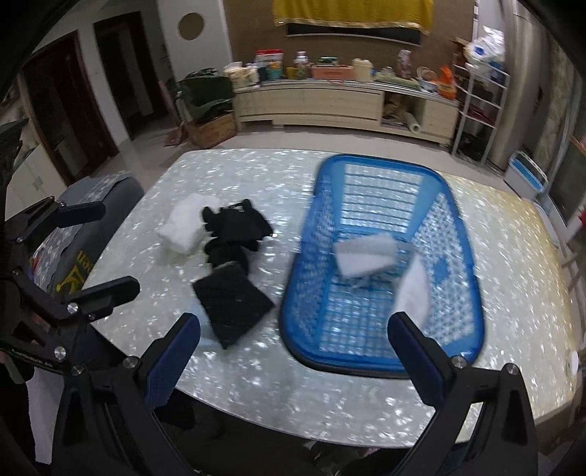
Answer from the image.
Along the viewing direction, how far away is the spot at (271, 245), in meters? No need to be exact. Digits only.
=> 0.38
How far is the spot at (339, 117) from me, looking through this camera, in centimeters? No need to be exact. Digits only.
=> 141
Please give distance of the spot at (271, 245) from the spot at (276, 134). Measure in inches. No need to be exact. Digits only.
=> 57
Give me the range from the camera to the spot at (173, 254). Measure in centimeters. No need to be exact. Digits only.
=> 38
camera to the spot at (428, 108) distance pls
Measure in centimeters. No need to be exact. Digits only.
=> 114
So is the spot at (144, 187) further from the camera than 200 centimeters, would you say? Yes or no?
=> No.
